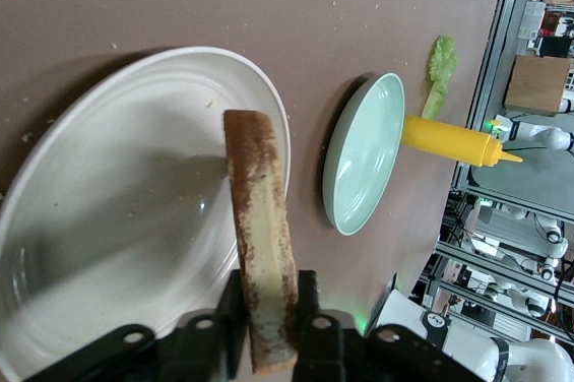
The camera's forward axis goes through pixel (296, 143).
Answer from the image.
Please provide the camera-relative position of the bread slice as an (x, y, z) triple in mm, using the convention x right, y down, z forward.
(-10, 48, 143)
